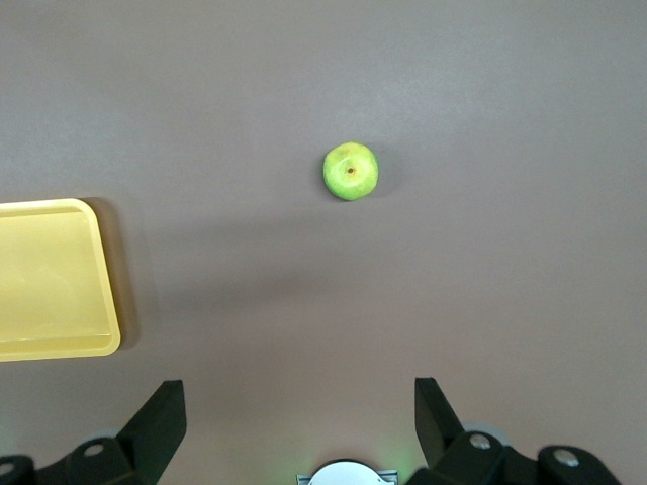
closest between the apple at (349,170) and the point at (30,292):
apple at (349,170)
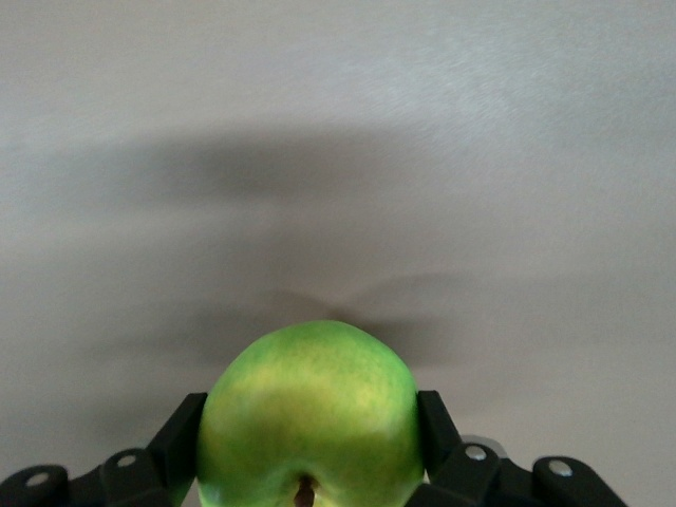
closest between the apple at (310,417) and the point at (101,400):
apple at (310,417)
